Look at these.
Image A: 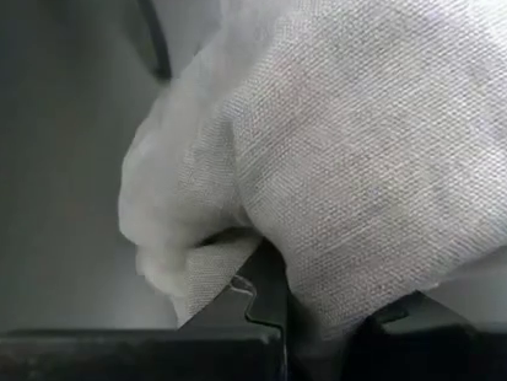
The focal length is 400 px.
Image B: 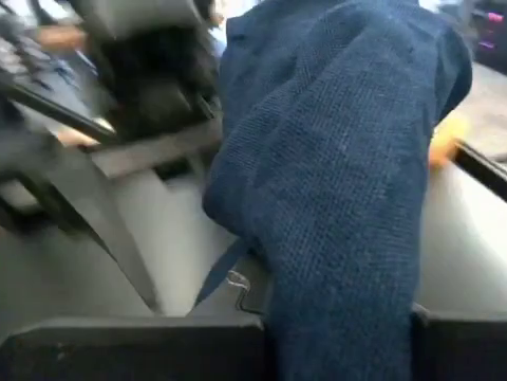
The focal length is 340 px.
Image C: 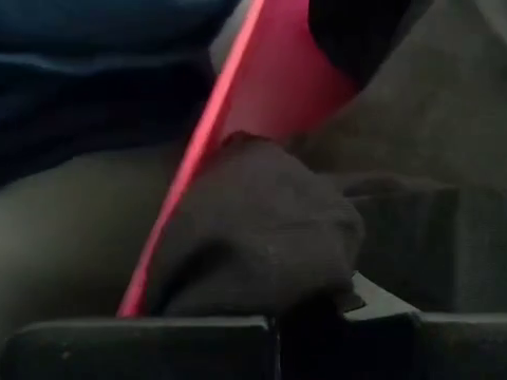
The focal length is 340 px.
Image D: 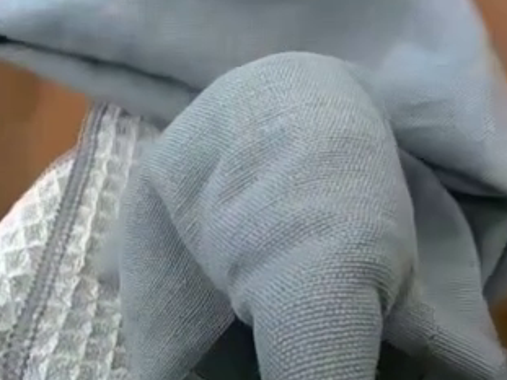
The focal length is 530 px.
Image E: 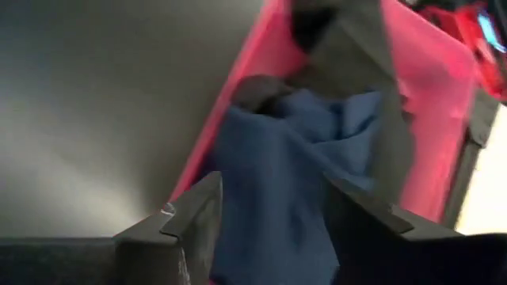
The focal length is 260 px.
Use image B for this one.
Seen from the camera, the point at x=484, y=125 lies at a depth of 2196 mm.
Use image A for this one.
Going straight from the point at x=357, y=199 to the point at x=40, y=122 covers 309 mm.
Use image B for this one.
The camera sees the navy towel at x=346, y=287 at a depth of 61 mm.
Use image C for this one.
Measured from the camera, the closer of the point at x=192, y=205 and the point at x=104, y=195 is the point at x=192, y=205.
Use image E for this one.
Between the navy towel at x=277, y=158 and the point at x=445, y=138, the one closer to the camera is the navy towel at x=277, y=158.
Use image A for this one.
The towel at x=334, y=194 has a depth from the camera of 73 mm.
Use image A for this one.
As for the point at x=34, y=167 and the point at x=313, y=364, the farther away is the point at x=34, y=167.
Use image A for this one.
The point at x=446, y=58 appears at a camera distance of 71 mm.
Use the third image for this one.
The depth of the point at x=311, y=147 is 126 mm.
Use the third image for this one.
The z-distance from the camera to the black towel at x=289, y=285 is 65 mm.
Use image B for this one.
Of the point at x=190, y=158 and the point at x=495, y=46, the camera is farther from the point at x=495, y=46.
